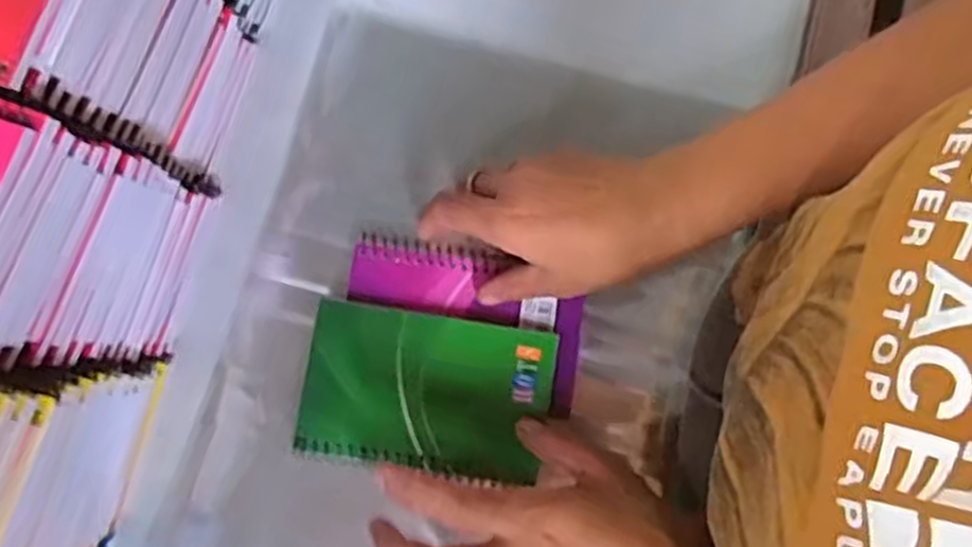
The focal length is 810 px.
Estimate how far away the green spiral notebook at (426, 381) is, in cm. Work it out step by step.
Edge pixels: (305, 371), (549, 411)
Real size ~ 13.2 cm
Apparent size = sqrt((549 - 305)**2 + (411 - 371)**2) = 247 px
Distance = focal length * real size / apparent size = 810 * 13.2 / 247 = 43.3 cm
